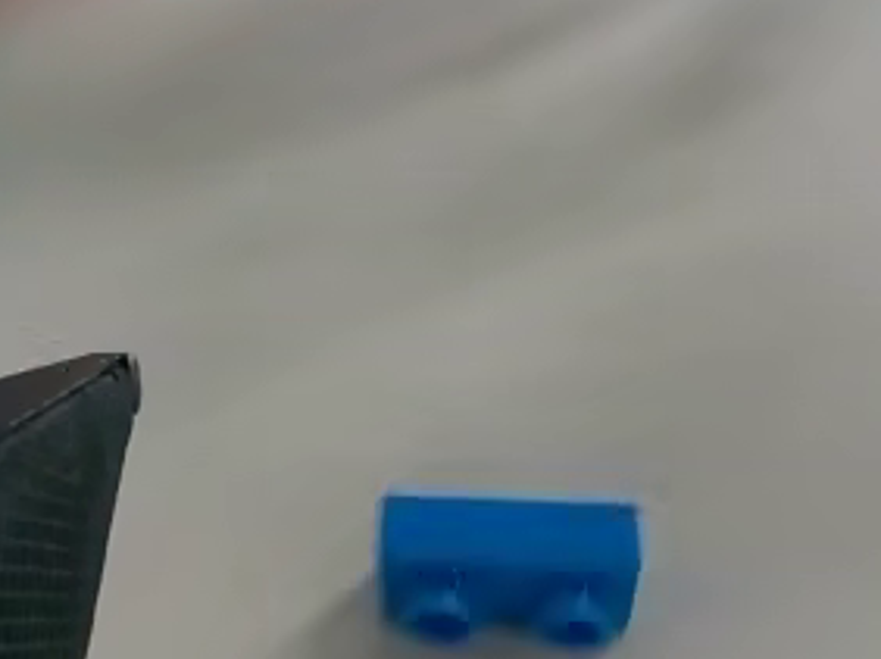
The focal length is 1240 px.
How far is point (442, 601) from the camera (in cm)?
16.0
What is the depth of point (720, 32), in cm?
24.6
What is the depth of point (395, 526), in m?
0.162
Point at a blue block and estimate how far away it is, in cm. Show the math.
Pixel: (507, 566)
Edge pixels: (375, 562), (637, 577)
Size in pixels = sqrt((637 - 375)^2 + (577 - 562)^2) = 262 px
Actual size ≈ 3.4 cm
Distance from the camera = focal length * actual size / size in pixels = 1240 * 3.4 / 262 = 16.1 cm
